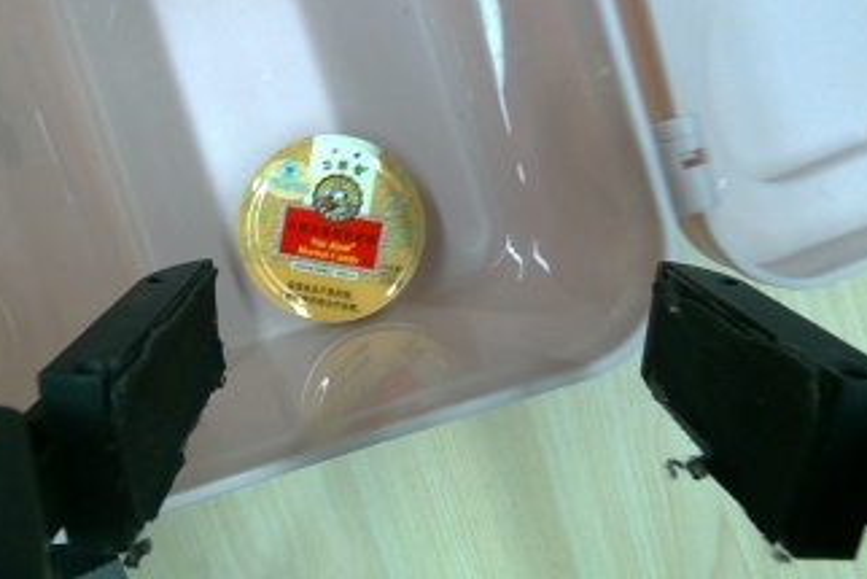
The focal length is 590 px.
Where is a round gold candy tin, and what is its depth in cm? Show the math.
Position in the image: (335, 230)
Edges: (332, 135), (332, 321)
Apparent size = 321 - 135 = 186 px
Actual size ~ 6.9 cm
Distance from the camera = focal length * actual size / apparent size = 590 * 6.9 / 186 = 21.9 cm
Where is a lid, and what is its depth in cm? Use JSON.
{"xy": [801, 28], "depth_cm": 15.7}
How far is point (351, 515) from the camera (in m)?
0.254
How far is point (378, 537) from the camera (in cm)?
25.5
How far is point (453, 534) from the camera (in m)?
0.257
